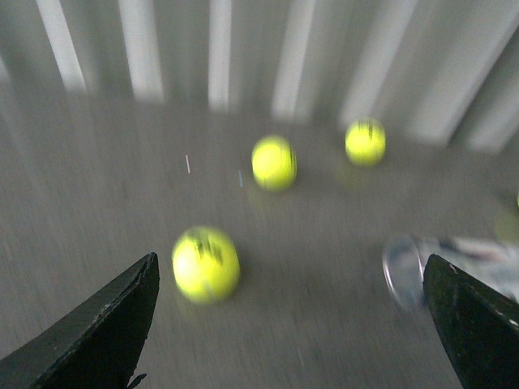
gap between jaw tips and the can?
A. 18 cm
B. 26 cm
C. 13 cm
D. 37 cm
D
